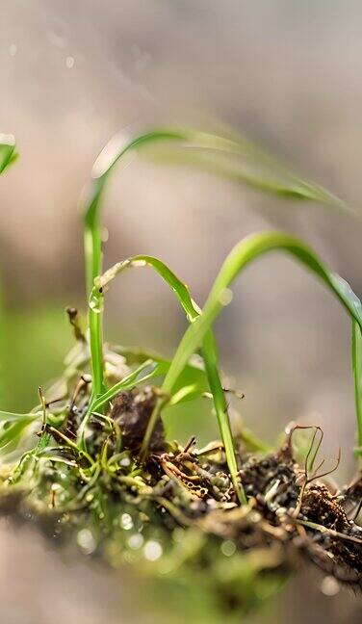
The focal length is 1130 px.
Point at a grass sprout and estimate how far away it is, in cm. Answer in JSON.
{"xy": [205, 350], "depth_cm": 16.8}
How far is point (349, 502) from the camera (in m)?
0.185
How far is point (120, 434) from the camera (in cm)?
16.5
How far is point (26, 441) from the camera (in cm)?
18.4
